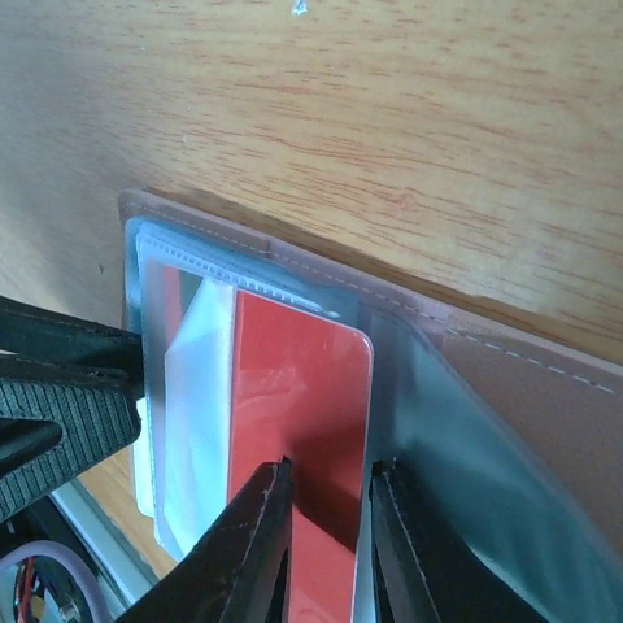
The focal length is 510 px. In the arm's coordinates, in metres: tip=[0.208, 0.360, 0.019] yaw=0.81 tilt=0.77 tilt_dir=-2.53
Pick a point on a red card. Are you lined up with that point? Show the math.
Red card: at (300, 390)
Spot straight below the gripper: (331, 488)
Gap right in the picture ≈ -0.004 m
Gap up in the picture ≈ 0.021 m
Picture right, in the arm's axes = (cos(yaw), sin(yaw)) = (cos(0.81), sin(0.81)) = (0.689, 0.724)
Picture up, in the arm's axes = (-sin(yaw), cos(yaw)) = (-0.724, 0.689)
Move = gap right × picture right + gap up × picture up = -0.004 × (0.689, 0.724) + 0.021 × (-0.724, 0.689) = (-0.018, 0.012) m
New position = tip + move = (0.208, 0.360) + (-0.018, 0.012) = (0.190, 0.372) m
Distance to move = √((-0.018)² + 0.012²) = 0.022 m
Lined up (within 0.02 m)? 0.022 ≥ 0.02, so no
